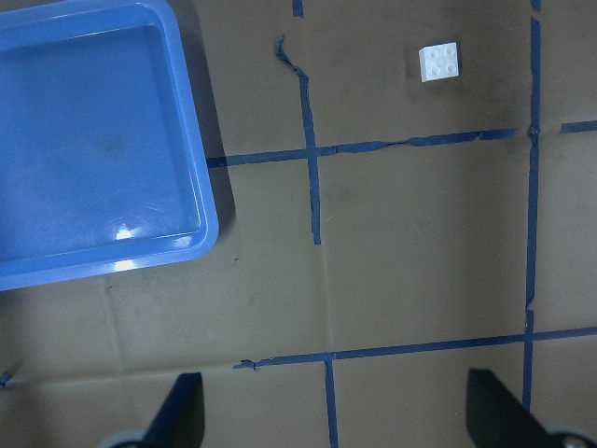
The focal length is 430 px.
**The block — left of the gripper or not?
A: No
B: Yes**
A

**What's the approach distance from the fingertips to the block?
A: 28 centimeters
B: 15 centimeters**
A

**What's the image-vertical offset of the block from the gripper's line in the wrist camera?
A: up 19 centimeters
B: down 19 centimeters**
A

